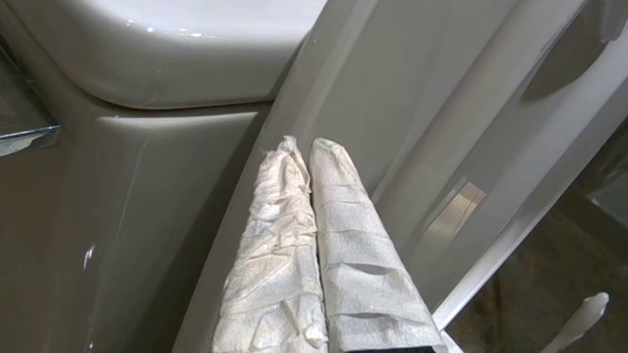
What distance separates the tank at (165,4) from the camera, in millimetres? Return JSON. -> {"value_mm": 153}
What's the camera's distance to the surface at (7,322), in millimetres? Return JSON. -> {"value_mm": 279}
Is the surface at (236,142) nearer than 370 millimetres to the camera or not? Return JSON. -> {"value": true}
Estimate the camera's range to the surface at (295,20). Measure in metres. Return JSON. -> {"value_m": 0.191}
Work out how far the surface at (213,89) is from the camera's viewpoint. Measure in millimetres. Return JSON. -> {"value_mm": 166}
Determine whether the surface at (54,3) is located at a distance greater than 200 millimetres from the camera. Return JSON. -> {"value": false}
